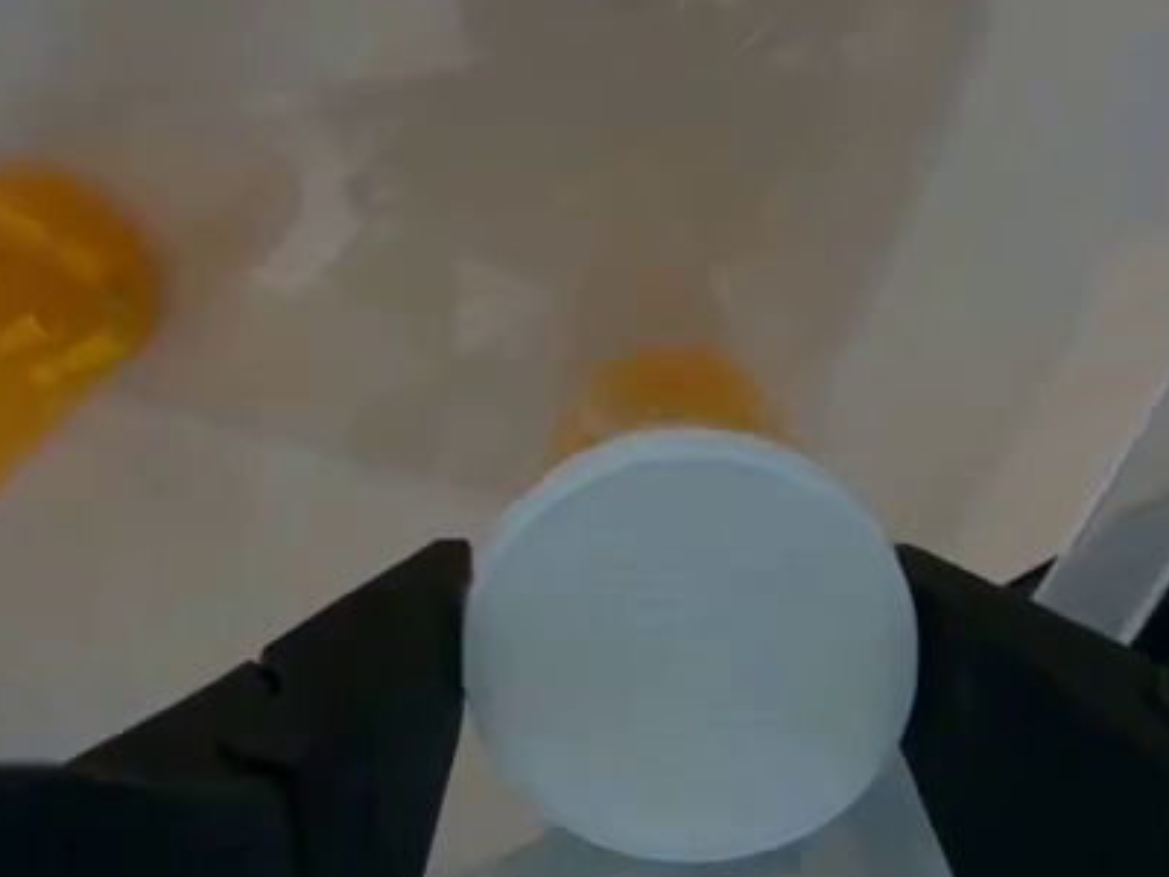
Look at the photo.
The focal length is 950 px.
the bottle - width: 4 centimeters
